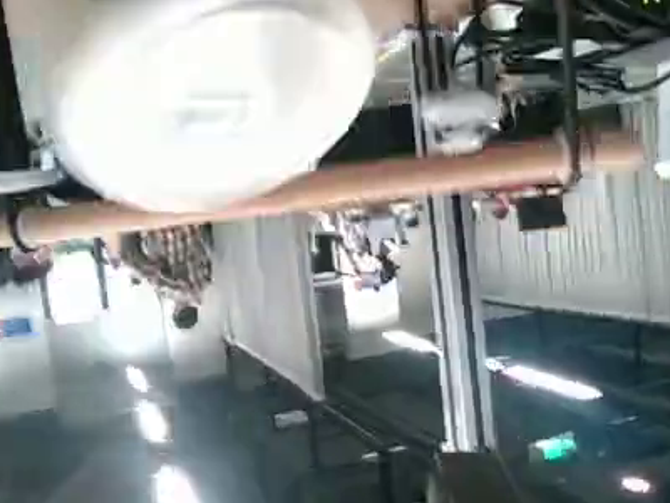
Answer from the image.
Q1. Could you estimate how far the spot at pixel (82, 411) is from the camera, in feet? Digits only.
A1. 21.4

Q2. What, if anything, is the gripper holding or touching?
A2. No gripper can be clearly made out in the picture, so it cannot be determined whether it is holding or touching anything.

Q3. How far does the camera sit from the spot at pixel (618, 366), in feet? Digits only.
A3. 21.9

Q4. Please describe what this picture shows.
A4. The picture is a blurred, apparently upside-down view of an indoor workspace, with a bright white rounded object near an orange-brown bar, a metal post, pale partitions, and a dark ceiling with lights.

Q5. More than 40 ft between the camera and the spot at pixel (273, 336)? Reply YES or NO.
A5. NO

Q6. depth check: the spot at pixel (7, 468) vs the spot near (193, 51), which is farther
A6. spot at pixel (7, 468)

